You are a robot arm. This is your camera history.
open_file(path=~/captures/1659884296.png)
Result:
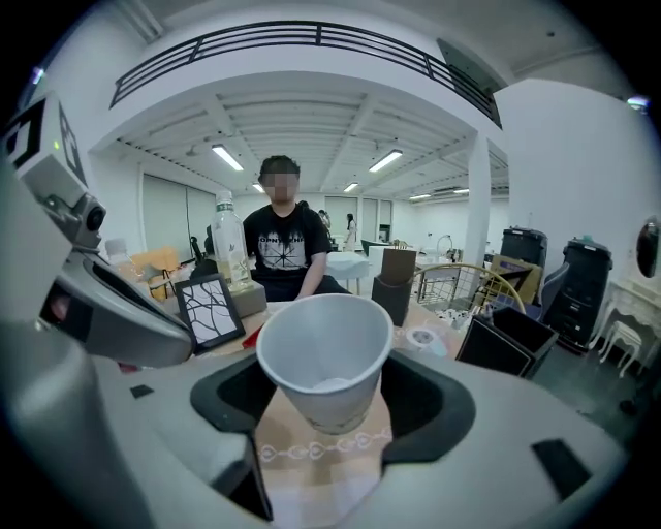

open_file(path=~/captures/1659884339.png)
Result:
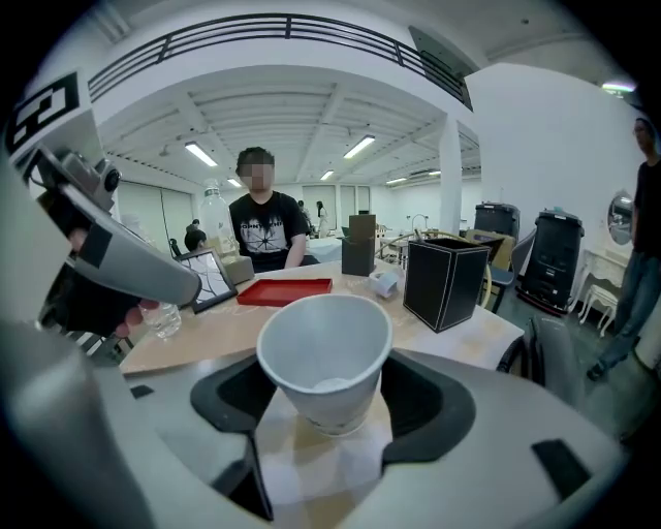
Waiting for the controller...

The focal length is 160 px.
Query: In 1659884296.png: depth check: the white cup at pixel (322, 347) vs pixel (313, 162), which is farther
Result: pixel (313, 162)
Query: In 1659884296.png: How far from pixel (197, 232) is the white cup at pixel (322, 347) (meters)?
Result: about 5.39 m
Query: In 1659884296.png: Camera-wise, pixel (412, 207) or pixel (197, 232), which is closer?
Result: pixel (197, 232)
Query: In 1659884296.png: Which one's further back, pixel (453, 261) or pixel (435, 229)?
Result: pixel (435, 229)
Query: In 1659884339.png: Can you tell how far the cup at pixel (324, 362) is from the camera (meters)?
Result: about 0.12 m
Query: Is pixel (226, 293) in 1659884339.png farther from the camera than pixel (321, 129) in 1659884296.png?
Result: nope
